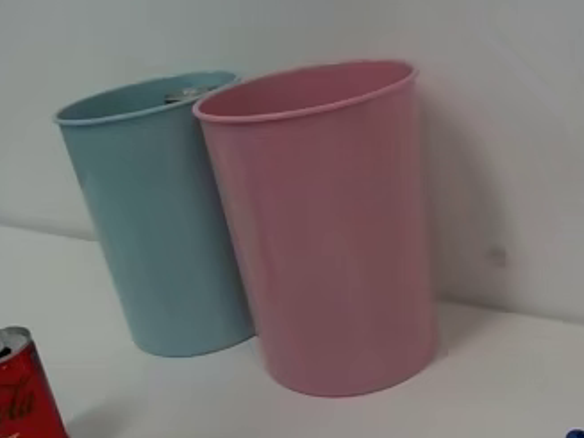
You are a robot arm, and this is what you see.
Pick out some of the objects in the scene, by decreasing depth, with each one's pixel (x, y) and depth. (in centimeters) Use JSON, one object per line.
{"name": "light blue trash bin", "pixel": [138, 156], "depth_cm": 54.7}
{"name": "pink trash bin", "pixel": [318, 168], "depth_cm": 45.7}

